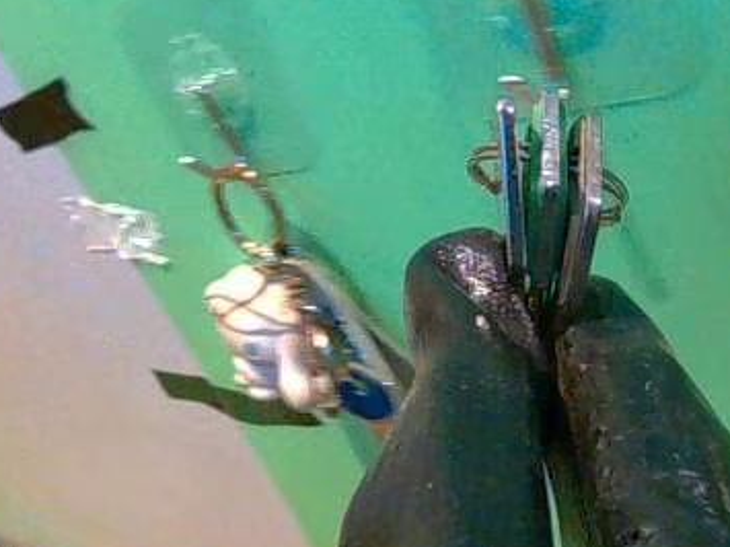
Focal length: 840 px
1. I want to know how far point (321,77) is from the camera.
Depth: 20.4 centimeters.
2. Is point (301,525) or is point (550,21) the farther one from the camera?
Point (301,525) lies farther out.
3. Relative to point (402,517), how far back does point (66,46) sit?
Estimated 20.2 centimeters.
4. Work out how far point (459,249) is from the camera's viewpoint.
It's about 9.4 centimeters away.
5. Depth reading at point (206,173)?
24.8 centimeters from the camera.
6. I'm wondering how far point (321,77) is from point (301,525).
23.9 centimeters
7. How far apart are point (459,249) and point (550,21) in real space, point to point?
Straight line: 8.1 centimeters.
